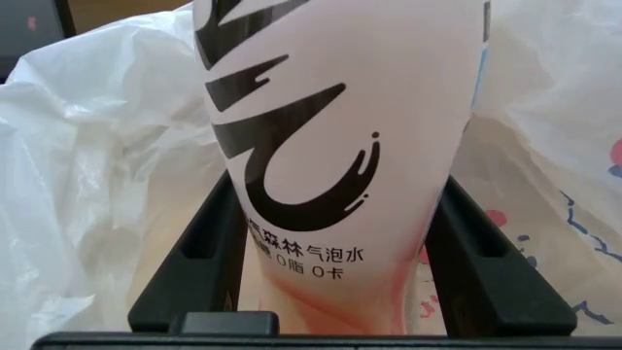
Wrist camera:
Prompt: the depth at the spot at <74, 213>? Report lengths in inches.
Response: 3.9 inches

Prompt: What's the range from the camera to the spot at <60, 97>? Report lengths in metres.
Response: 0.110 metres

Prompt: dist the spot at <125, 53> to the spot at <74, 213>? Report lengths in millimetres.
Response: 67 millimetres

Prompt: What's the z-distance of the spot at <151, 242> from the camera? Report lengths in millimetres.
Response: 146 millimetres

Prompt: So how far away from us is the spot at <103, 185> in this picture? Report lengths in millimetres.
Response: 117 millimetres

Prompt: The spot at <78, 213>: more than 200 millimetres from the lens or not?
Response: no

